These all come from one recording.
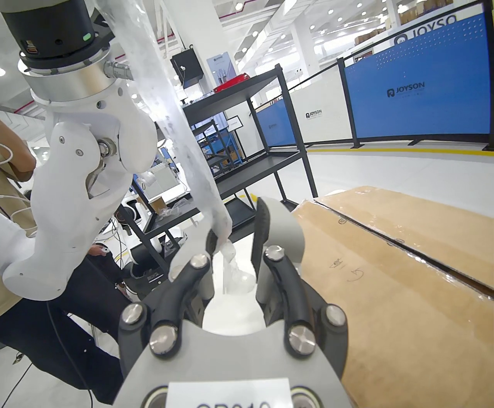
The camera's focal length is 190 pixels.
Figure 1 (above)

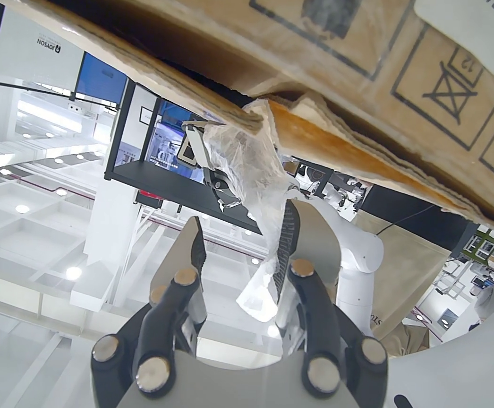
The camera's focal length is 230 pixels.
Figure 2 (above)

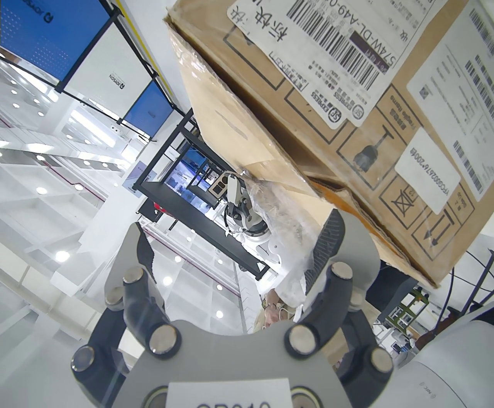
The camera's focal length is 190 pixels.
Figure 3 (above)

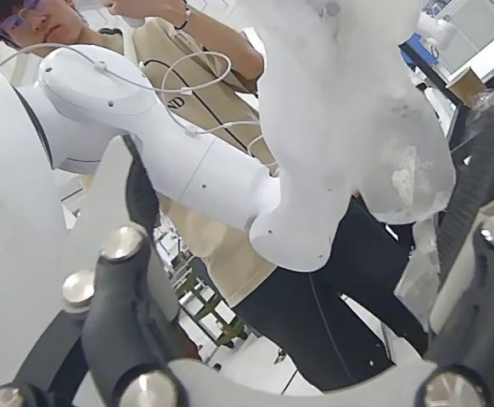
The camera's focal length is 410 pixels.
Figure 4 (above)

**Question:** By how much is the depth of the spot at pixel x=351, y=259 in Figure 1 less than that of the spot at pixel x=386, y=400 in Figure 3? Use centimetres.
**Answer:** 15.4 cm.

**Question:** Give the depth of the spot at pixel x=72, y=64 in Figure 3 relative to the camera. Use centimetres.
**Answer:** 175.7 cm.

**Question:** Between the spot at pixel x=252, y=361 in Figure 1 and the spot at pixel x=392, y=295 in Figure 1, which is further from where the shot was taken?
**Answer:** The spot at pixel x=392, y=295 in Figure 1.

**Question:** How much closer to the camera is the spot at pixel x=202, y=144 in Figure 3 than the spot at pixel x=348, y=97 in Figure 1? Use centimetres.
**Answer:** 145.1 cm.

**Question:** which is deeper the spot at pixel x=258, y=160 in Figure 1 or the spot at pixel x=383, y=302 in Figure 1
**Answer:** The spot at pixel x=258, y=160 in Figure 1.

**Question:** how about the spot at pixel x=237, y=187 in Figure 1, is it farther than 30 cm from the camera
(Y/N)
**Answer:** Y.

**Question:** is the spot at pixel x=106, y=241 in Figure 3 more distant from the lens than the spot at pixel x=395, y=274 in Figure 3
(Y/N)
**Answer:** Y.

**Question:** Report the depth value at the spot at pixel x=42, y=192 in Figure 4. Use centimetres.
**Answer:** 35.2 cm.

